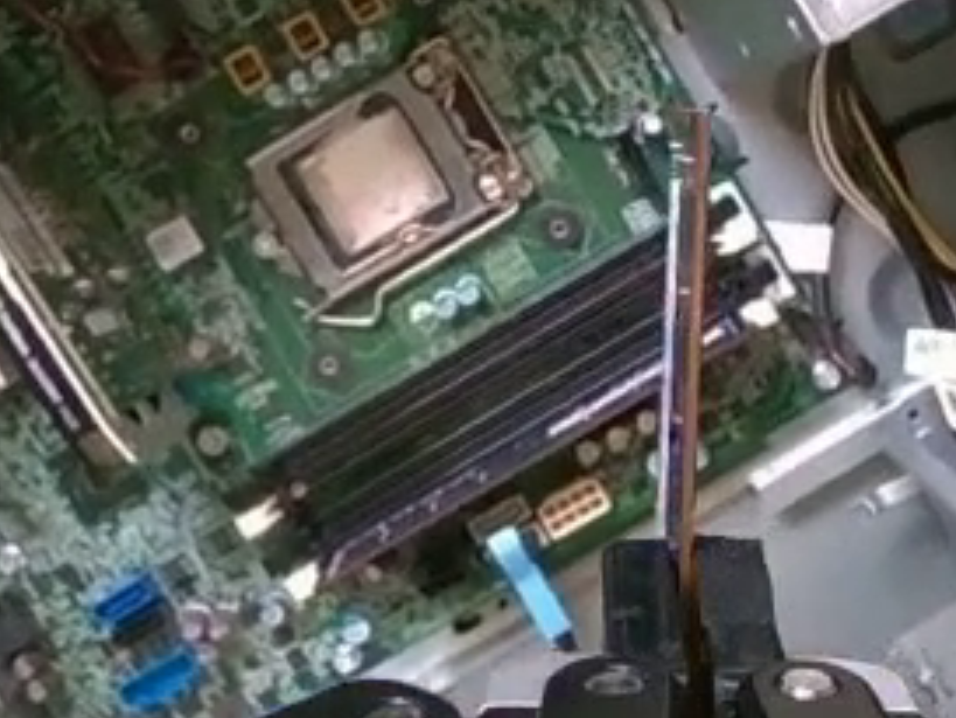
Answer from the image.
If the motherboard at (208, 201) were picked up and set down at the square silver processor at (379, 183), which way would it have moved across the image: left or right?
right

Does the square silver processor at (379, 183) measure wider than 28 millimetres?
yes

